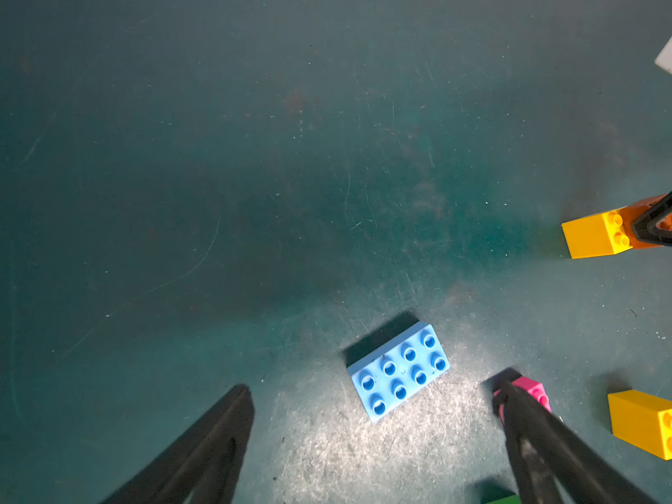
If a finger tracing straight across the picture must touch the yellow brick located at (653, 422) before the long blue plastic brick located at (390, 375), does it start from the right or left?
right

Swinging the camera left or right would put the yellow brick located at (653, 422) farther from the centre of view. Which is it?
left

